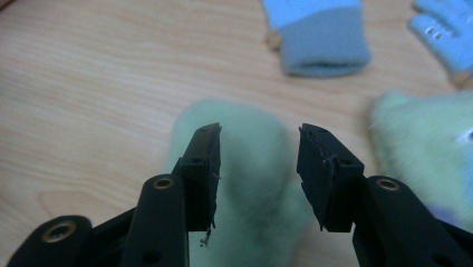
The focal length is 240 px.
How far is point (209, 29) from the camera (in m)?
0.201
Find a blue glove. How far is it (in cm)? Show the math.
Position in the image: (316, 26)
Edge pixels: (269, 38), (364, 38)
Apparent span = 364 - 269 = 95 px
True span ≈ 6.6 cm
Distance from the camera = focal length * true span / apparent span = 240 * 6.6 / 95 = 16.7 cm
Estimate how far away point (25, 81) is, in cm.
17.9
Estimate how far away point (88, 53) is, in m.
0.191
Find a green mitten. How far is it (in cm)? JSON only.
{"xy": [263, 214], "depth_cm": 11.9}
